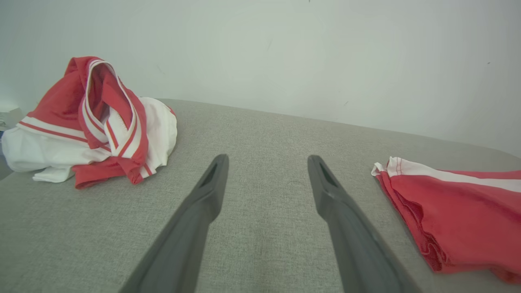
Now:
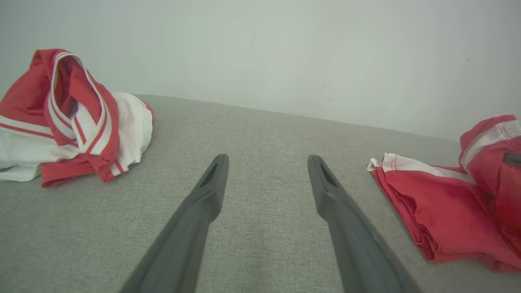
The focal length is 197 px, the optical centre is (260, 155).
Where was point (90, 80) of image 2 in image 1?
[121, 86]
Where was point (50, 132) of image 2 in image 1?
[83, 136]
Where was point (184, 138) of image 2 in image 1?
[206, 141]
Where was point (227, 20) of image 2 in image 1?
[245, 25]
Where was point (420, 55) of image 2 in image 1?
[439, 57]
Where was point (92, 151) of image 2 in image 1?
[124, 155]
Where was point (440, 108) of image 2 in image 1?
[460, 111]
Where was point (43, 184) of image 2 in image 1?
[76, 186]
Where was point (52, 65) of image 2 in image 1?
[86, 72]
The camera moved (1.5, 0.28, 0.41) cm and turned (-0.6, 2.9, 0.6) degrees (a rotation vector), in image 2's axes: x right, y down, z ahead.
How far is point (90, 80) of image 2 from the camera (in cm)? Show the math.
Match in image 1: (121, 86)
Lens distortion: too large to triangulate
Depth by eye: about 20.7 cm
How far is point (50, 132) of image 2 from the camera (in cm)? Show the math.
Match in image 1: (83, 136)
Lens distortion: too large to triangulate
Depth by eye: about 20.7 cm
